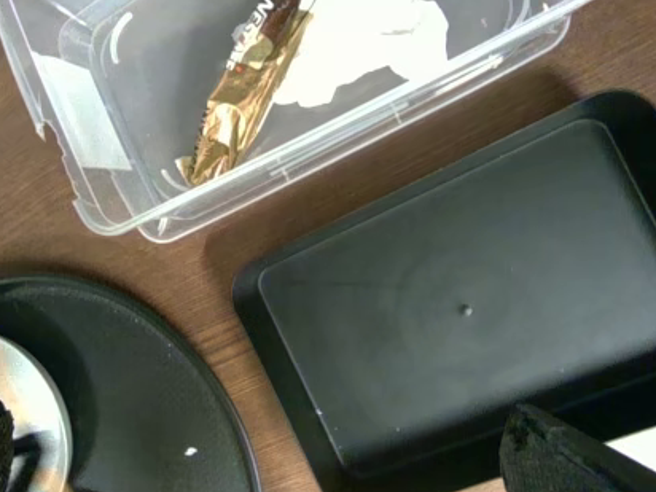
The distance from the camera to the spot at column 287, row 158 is 33 cm.
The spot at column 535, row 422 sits 9 cm from the camera.
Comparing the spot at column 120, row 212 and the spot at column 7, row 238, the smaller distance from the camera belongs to the spot at column 120, row 212.
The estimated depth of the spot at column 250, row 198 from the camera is 37 cm.
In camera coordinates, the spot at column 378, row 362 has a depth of 37 cm.
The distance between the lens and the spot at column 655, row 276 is 35 cm.
